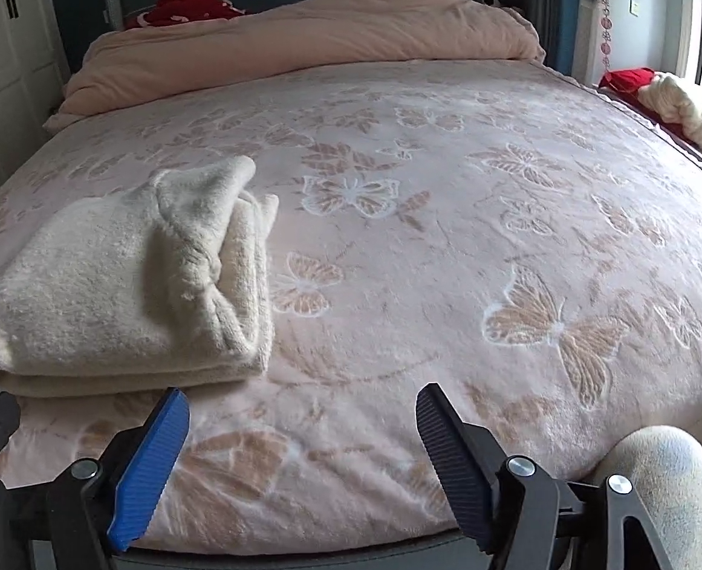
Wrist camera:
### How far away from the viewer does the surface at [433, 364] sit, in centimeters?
Depth: 28.2 centimeters.

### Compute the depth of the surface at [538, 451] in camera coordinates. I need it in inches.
9.2 inches or so.

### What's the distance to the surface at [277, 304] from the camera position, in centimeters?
32.8 centimeters or so.

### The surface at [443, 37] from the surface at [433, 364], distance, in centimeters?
Straight line: 127.0 centimeters.

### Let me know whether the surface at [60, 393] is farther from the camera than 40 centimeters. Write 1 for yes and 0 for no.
0

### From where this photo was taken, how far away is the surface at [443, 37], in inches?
I'd say 43.0 inches.

